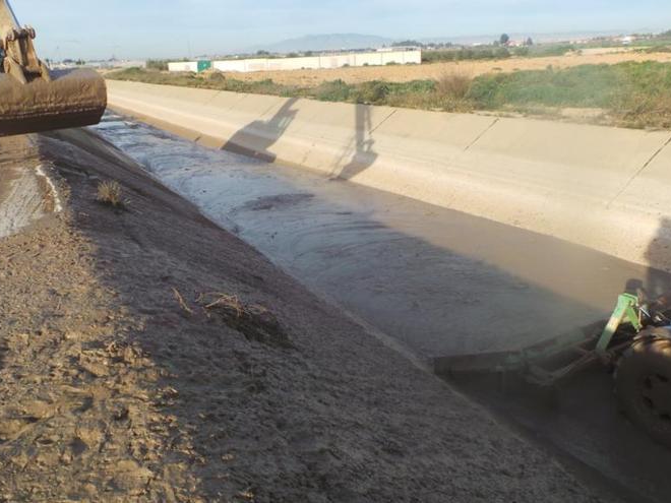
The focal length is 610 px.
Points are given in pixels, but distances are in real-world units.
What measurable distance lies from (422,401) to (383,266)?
5.93 m

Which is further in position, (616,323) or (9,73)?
(9,73)

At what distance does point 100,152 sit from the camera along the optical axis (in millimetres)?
19381

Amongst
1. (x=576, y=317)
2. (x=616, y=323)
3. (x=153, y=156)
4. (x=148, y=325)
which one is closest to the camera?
(x=148, y=325)

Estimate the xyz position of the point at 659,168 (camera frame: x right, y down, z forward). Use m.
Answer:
(6.83, -1.76, 12.89)

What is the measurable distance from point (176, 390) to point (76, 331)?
53.5 inches

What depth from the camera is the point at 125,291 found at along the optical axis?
5.95m

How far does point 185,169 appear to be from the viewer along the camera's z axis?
23137 mm

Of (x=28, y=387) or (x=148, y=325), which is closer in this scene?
(x=28, y=387)

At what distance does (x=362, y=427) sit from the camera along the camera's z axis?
466 cm

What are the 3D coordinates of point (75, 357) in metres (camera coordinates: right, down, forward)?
(-1.89, 0.77, 4.44)

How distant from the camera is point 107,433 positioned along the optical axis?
11.5 feet

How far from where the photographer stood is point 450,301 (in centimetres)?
1004

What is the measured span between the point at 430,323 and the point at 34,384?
618 cm

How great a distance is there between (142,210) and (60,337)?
6.43 m

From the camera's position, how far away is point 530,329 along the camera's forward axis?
8885mm

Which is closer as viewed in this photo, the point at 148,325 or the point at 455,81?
the point at 148,325

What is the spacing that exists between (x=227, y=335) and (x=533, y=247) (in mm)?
8838

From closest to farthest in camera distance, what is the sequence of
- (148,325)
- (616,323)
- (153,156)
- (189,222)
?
(148,325)
(616,323)
(189,222)
(153,156)

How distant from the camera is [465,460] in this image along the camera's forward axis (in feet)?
15.8

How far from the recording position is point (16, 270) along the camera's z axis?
657cm

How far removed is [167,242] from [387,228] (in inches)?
251

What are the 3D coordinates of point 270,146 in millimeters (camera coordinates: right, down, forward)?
(-2760, -4475, 26069)
